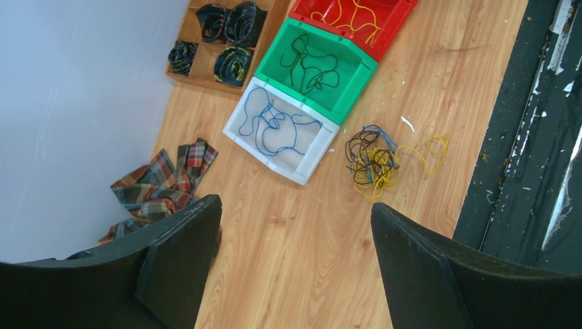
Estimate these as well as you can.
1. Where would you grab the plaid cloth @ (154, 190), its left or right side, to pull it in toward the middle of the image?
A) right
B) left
A) right
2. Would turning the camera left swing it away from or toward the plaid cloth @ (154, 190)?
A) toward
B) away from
A) toward
